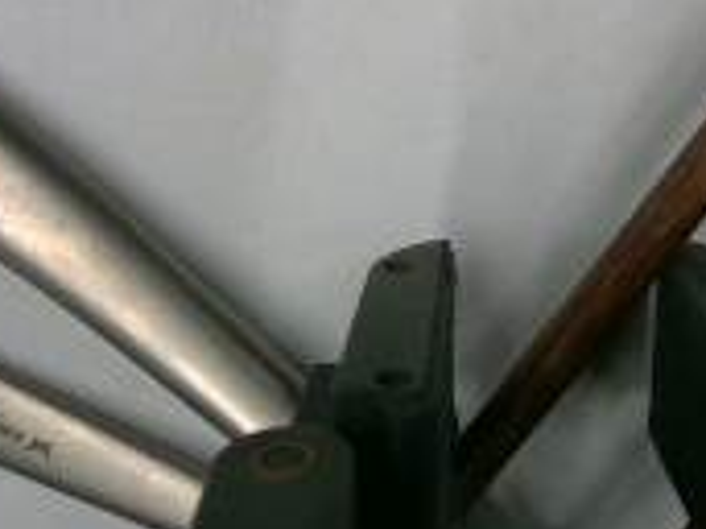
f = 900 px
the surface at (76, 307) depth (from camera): 12 cm
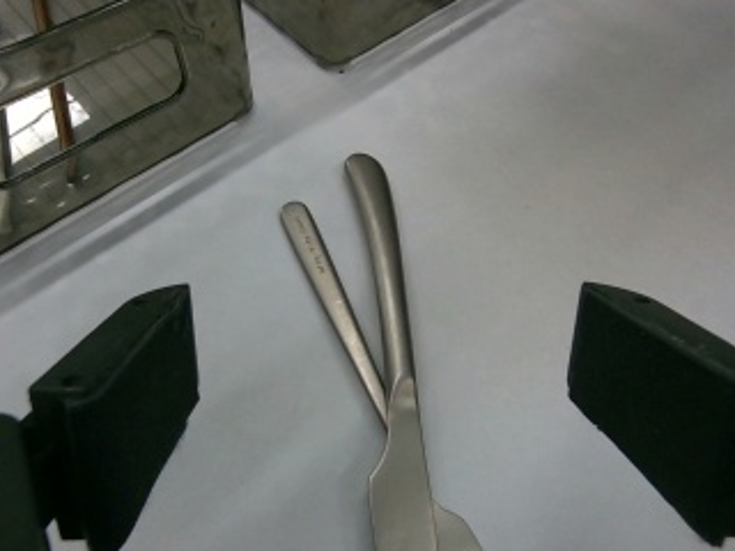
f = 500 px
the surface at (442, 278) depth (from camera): 21 cm
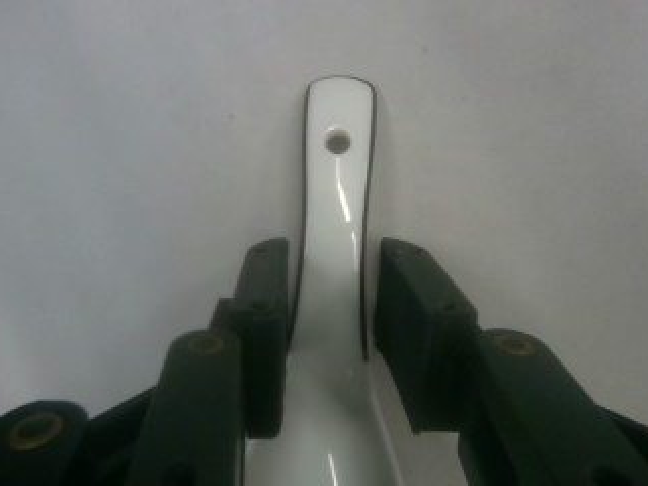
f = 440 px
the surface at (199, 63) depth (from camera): 11 cm
